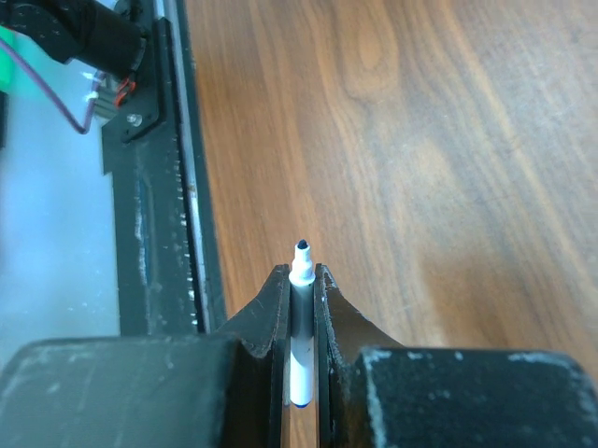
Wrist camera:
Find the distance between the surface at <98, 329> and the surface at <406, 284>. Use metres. 0.348 m
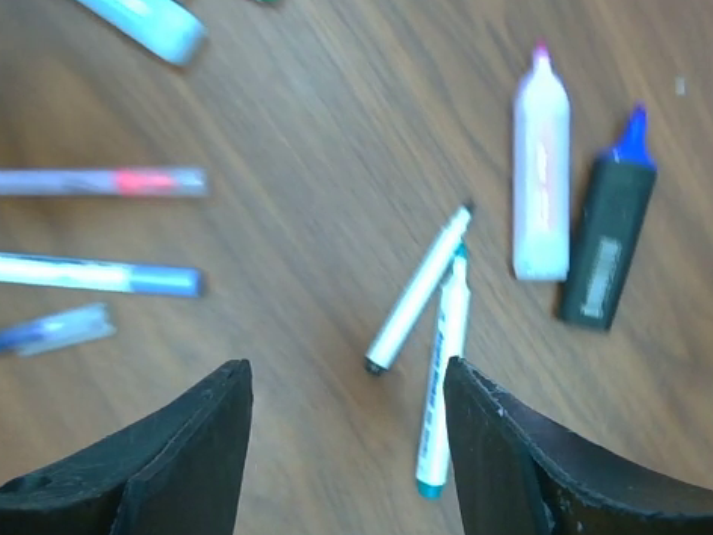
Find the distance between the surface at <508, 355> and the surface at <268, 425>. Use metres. 0.113 m
